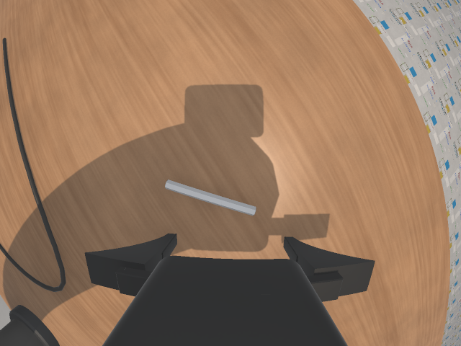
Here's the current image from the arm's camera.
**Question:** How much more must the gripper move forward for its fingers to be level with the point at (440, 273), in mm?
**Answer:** Something like 7 millimeters.

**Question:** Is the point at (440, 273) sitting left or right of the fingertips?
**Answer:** I'm going with right.

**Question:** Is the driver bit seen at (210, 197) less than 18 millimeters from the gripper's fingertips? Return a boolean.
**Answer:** False

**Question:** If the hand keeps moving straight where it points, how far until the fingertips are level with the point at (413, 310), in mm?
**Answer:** The point at (413, 310): 9 millimeters.

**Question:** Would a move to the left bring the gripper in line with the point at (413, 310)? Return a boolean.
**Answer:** False

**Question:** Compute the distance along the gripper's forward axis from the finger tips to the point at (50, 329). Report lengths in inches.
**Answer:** 0.3 inches ahead.

